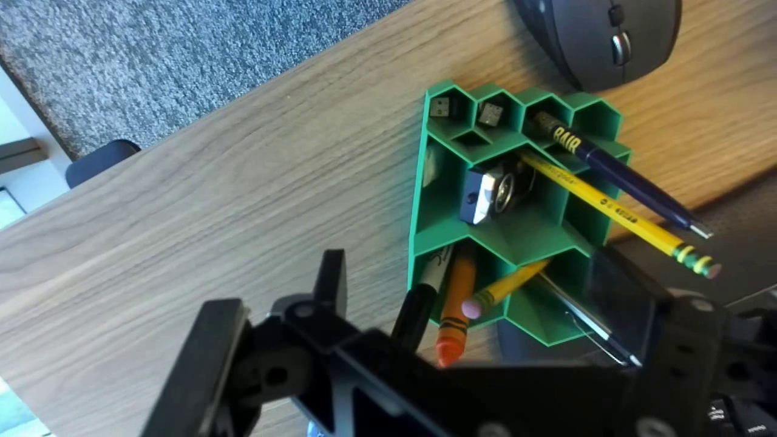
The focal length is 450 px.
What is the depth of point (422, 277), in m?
0.243
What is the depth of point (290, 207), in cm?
31.7
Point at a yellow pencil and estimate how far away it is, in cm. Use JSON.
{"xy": [665, 241], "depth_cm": 17.5}
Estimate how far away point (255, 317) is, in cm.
35.5
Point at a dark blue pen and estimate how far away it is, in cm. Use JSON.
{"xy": [627, 179], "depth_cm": 19.6}
